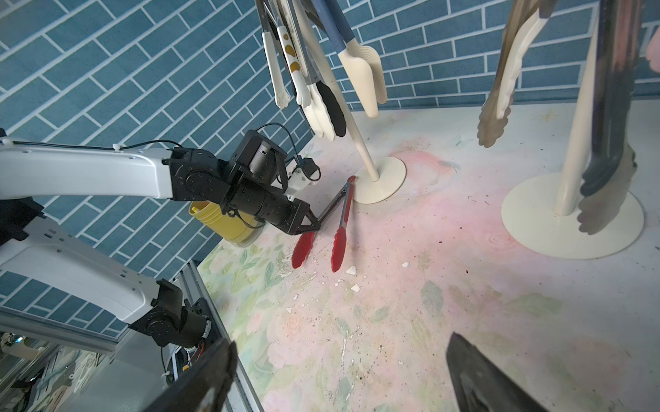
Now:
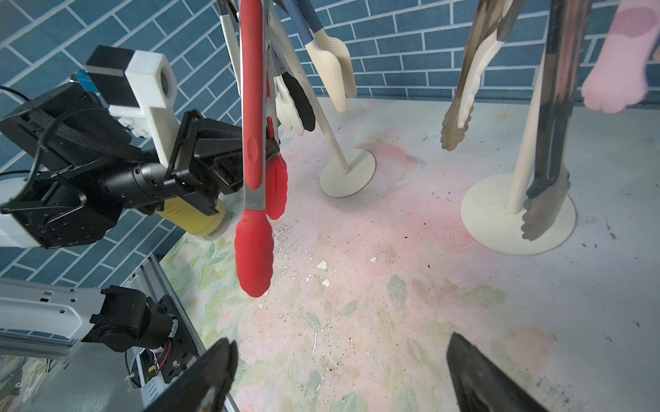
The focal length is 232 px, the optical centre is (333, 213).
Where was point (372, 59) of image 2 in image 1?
[400, 71]
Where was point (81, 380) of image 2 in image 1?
[123, 375]
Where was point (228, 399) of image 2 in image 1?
[255, 402]
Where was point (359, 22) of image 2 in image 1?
[388, 37]
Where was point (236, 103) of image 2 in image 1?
[271, 120]
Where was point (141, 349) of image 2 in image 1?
[177, 348]
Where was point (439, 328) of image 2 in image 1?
[481, 339]
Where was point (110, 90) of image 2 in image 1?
moved
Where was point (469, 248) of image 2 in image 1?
[513, 252]
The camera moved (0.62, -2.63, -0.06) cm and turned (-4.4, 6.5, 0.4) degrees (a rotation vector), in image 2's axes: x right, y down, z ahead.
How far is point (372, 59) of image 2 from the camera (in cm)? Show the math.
In image 1: (400, 71)
Lens distortion: small, but non-square pixels can throw off triangulation
Depth by eye ≈ 63.8 cm
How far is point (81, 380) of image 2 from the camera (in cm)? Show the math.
In image 1: (123, 375)
Lens distortion: small, but non-square pixels can throw off triangulation
Depth by eye ≈ 55.0 cm
